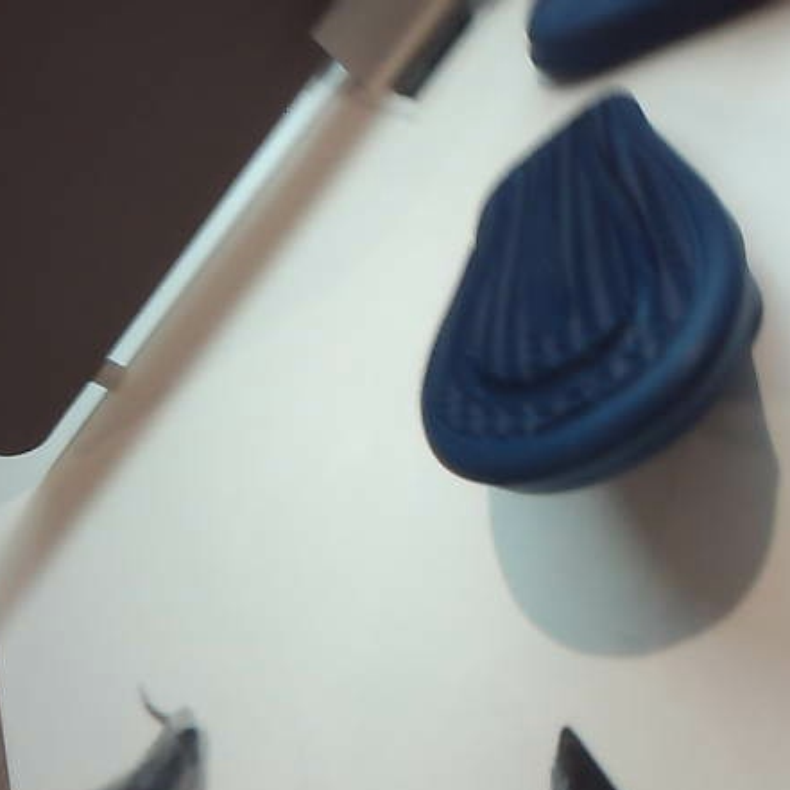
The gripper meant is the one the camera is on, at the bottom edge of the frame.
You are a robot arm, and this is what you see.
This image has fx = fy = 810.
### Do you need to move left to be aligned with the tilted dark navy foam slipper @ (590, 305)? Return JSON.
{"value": false}

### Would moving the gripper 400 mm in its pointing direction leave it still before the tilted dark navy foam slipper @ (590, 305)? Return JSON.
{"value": false}

